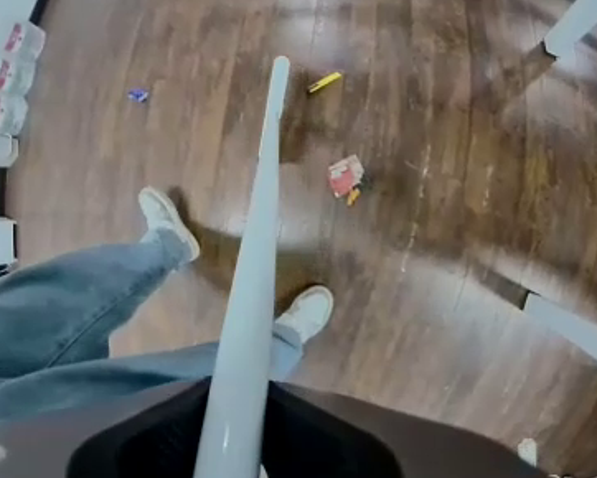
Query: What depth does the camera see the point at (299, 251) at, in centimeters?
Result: Around 68.7 centimeters.
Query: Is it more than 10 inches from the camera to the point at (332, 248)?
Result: Yes.
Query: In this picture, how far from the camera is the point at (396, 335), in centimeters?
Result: Around 65.1 centimeters.
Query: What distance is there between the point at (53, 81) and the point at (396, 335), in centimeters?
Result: Around 201.9 centimeters.
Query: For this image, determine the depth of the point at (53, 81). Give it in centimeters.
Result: Around 87.2 centimeters.
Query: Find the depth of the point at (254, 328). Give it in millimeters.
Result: Around 100 millimeters.
